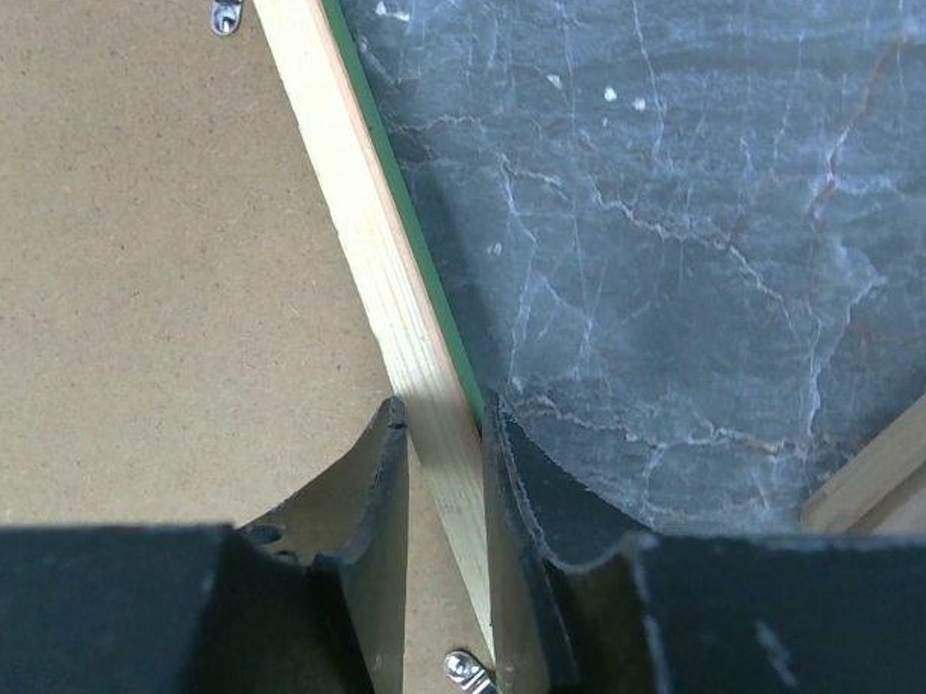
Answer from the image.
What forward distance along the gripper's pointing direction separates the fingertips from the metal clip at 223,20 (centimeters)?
7.2 centimeters
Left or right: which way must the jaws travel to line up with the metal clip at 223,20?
Left
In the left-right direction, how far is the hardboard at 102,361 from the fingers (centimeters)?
8.7 centimeters to the left
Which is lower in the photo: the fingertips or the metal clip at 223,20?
The fingertips
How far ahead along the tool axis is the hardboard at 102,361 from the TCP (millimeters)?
16 millimeters
